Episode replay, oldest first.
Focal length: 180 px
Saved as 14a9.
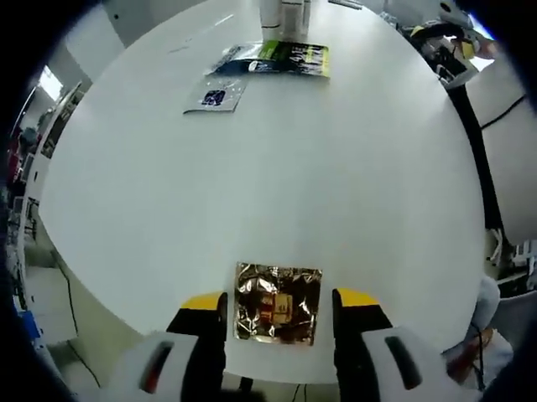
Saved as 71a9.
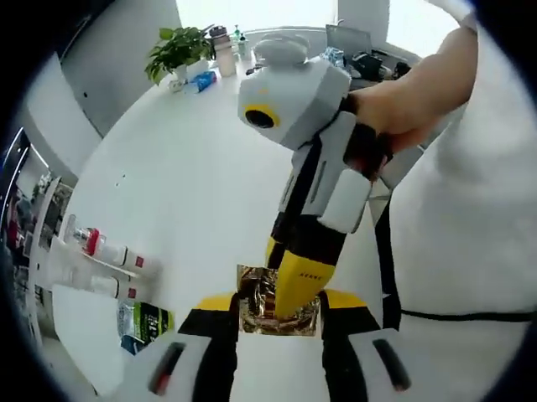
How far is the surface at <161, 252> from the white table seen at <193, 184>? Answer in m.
Best guess: 0.140 m.
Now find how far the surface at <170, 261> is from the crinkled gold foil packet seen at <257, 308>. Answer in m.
0.213 m
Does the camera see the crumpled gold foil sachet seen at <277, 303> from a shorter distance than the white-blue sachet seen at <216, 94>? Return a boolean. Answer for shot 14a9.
true
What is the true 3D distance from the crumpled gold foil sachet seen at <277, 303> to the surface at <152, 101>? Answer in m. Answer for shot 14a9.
Around 0.288 m, point to point.
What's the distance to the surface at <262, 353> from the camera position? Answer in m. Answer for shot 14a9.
About 0.113 m from the camera.
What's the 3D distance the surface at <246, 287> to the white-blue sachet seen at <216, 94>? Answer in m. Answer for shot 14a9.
About 0.198 m, straight-line.
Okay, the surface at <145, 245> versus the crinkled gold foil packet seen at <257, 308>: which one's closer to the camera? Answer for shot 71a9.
The crinkled gold foil packet seen at <257, 308>, it seems.
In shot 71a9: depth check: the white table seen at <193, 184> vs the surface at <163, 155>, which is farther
That would be the surface at <163, 155>.
